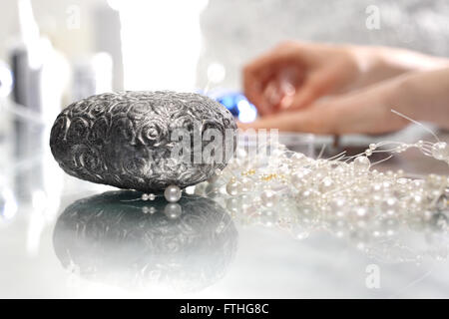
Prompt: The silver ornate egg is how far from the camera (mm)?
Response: 337 millimeters

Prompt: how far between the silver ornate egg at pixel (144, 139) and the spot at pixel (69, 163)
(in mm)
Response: 46 millimeters

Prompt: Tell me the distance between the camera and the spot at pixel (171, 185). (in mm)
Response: 353 millimeters

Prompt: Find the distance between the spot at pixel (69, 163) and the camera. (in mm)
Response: 357 millimeters

